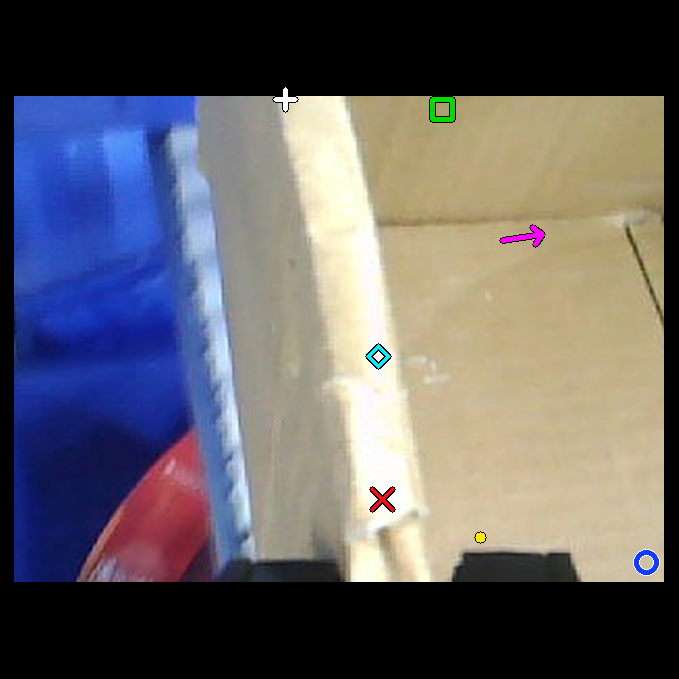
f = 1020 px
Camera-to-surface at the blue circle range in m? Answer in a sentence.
It's about 0.318 metres away.
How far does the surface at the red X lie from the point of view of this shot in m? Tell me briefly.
About 0.098 metres from the camera.
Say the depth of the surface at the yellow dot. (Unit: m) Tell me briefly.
About 0.312 metres.
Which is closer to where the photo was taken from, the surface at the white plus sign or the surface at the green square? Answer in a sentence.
The surface at the white plus sign is closer.
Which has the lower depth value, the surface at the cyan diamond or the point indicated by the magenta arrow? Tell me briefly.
Should be the surface at the cyan diamond.
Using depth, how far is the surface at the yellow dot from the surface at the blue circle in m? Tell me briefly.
About 0.054 metres, straight-line.
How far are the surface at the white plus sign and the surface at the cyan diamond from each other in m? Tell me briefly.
Looks like 0.036 metres.
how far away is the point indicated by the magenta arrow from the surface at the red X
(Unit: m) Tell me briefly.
Somewhere around 0.288 metres.
